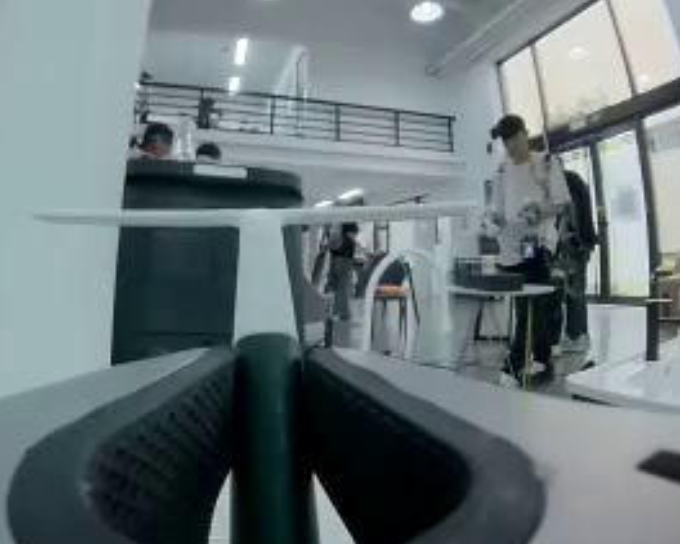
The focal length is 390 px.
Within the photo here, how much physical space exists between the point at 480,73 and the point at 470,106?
715 millimetres

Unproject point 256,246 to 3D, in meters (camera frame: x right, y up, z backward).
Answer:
(-0.034, 0.010, -0.156)

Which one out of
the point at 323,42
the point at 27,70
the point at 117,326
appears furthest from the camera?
the point at 323,42

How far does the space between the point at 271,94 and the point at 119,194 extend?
601.5 centimetres

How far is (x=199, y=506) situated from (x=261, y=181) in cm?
88.1

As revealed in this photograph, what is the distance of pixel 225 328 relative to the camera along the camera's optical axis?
3.100ft

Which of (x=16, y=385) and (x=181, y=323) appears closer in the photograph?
(x=16, y=385)

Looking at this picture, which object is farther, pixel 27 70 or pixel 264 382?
pixel 27 70

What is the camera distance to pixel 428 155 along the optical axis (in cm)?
673.9

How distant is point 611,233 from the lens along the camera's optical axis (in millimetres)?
5240

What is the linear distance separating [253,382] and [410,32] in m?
7.455

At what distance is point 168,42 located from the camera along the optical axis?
4.963 meters

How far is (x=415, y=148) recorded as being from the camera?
6640 mm

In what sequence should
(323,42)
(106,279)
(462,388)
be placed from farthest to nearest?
(323,42), (106,279), (462,388)

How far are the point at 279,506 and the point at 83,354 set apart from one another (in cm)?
53.9

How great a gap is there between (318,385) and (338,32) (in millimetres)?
6799

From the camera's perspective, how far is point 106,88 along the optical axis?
1.513ft

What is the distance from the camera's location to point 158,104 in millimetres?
5257

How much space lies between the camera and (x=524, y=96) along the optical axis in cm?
617.4

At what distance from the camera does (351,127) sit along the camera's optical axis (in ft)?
20.671

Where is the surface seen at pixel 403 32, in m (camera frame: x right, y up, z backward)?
(1.271, 4.129, -6.049)

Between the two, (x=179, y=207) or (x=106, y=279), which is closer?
(x=106, y=279)

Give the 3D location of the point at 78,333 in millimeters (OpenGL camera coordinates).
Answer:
(-359, -106, -486)
